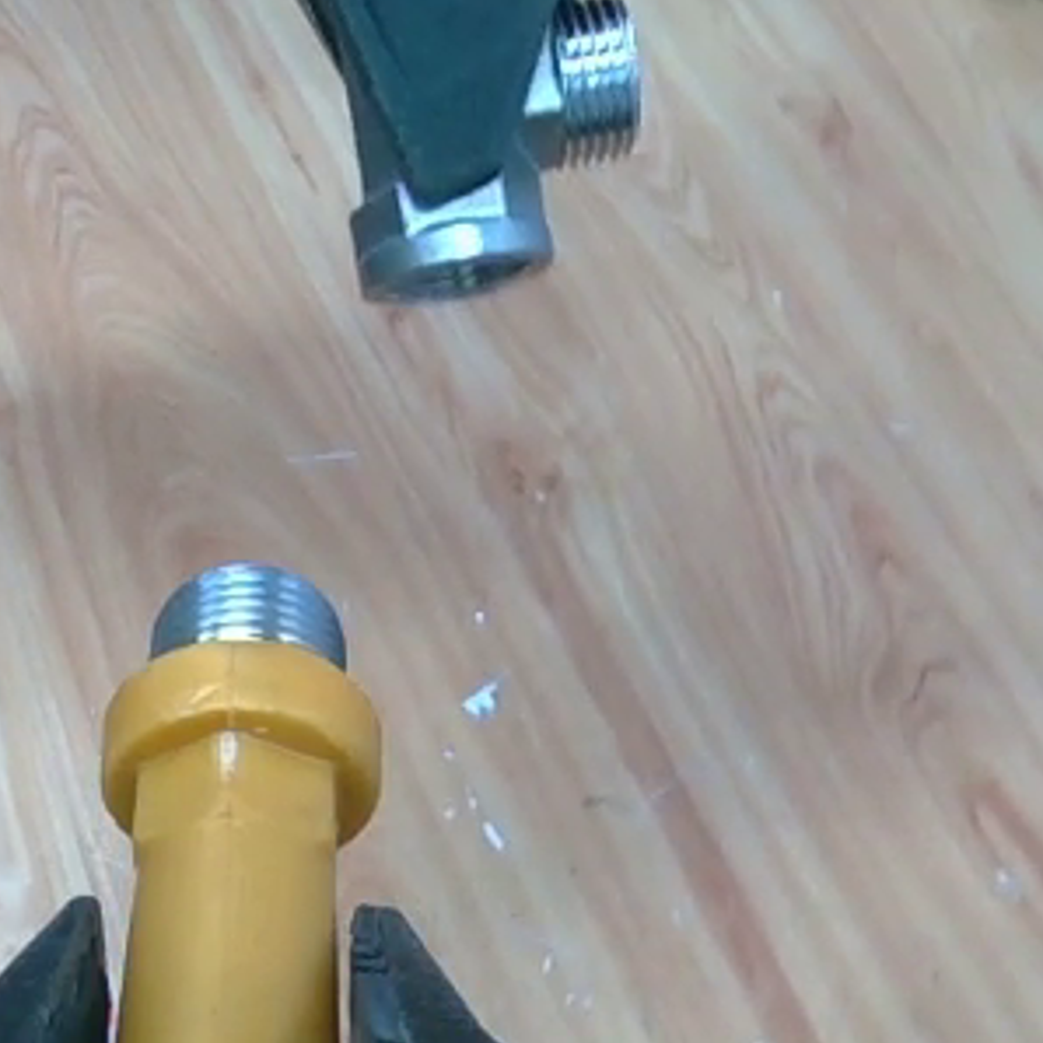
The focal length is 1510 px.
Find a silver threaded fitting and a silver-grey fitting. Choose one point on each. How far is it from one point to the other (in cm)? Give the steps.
Silver threaded fitting: pixel (246, 600), depth ~ 15.0 cm
Silver-grey fitting: pixel (442, 250), depth ~ 18.8 cm
Difference in the image plane ~ 5.3 cm
Depth difference = 18.8 - 15.0 = 3.8 cm
Straight-line distance = sqrt(difference in the image plane**2 + depth difference**2) = sqrt(5.3**2 + 3.8**2) = 6.5 cm
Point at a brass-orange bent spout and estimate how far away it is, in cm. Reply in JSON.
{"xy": [236, 764], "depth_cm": 13.6}
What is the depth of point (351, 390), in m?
0.478
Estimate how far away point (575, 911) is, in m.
0.406
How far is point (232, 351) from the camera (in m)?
0.478
